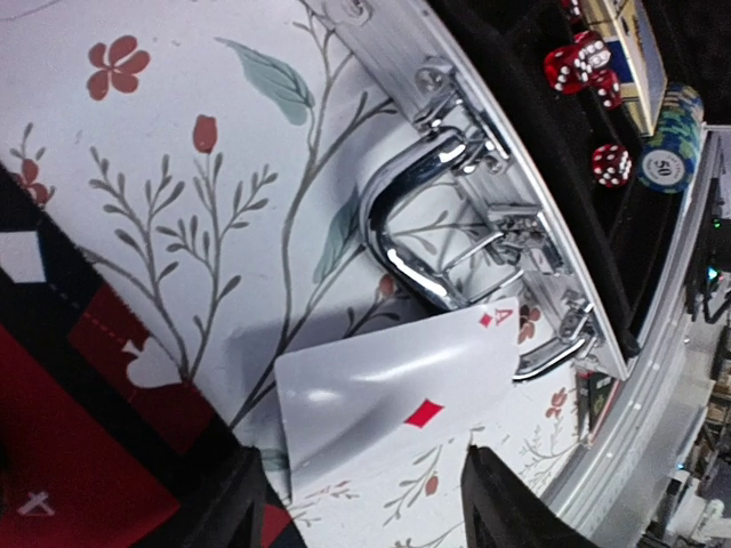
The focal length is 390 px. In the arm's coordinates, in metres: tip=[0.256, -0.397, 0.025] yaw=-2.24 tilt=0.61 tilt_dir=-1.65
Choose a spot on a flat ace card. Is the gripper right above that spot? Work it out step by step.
Flat ace card: pixel (388, 394)
Going straight down, the gripper lands at: (341, 444)
Offset right in the picture ≈ 0.012 m
Offset up in the picture ≈ 0.015 m
Picture right, in the arm's axes = (cos(yaw), sin(yaw)) = (cos(-2.24), sin(-2.24)) = (-0.620, -0.784)
Picture up, in the arm's axes = (-sin(yaw), cos(yaw)) = (0.784, -0.620)
Move = offset right × picture right + offset up × picture up = 0.012 × (-0.620, -0.784) + 0.015 × (0.784, -0.620) = (0.004, -0.019) m
Target = tip + move = (0.256, -0.397) + (0.004, -0.019) = (0.260, -0.416) m
Distance to move = √(0.004² + (-0.019)²) = 0.019 m
Lined up (within 0.02 m)? 0.019 < 0.02, so yes
